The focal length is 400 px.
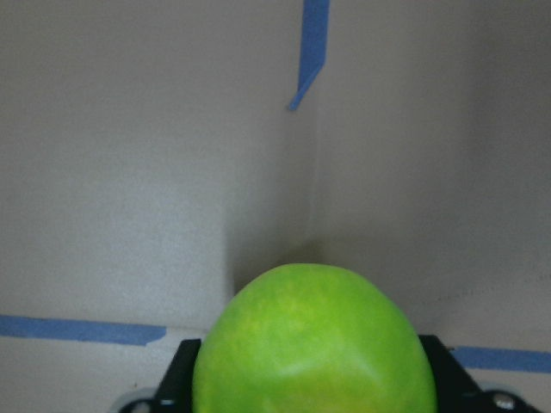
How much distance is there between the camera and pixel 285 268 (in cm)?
16.5

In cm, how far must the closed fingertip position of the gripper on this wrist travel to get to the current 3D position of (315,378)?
2.4

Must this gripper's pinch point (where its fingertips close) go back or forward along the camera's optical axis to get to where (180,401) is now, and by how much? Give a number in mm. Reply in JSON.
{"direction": "back", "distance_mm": 43}

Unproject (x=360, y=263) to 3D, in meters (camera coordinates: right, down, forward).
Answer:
(0.035, 0.024, 0.167)

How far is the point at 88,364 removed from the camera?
18.1 centimetres

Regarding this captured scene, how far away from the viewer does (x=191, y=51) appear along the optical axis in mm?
158

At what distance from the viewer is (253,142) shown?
0.16 metres

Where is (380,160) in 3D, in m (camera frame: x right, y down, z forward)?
(0.041, -0.018, 0.160)

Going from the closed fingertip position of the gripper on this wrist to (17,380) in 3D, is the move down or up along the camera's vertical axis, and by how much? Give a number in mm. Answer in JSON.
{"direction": "down", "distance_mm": 23}

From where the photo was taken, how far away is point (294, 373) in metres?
0.14

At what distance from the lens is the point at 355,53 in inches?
6.09

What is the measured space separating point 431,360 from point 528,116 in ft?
0.33

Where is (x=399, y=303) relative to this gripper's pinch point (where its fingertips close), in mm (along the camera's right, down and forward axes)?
(40, -17, 9)

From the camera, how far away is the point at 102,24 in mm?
158

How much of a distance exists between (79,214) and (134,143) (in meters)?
0.04

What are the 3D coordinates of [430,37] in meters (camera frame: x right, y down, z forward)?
(0.058, -0.065, 0.152)

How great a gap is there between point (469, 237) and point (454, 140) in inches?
1.58

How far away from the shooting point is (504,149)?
0.515 feet

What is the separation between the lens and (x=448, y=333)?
16.9 centimetres

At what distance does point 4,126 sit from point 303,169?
12.6 centimetres

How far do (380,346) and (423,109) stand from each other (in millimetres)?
91

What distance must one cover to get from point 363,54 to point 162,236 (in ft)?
0.36
